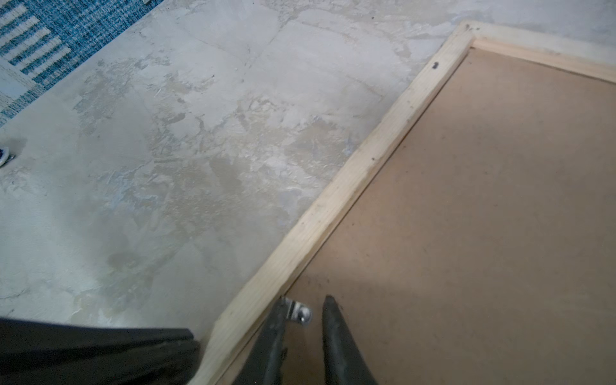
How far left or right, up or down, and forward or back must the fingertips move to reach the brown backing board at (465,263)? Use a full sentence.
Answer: From the current fingertip position, the brown backing board at (465,263) is reached by moving 0.078 m right, 0.011 m up and 0.015 m forward.
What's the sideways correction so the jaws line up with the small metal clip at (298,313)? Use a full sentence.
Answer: The horizontal offset in the image from the tool tip to the small metal clip at (298,313) is 0.002 m left.
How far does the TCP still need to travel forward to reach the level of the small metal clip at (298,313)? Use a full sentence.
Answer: In the gripper's forward direction, the gap from the tips to the small metal clip at (298,313) measures 0.008 m.
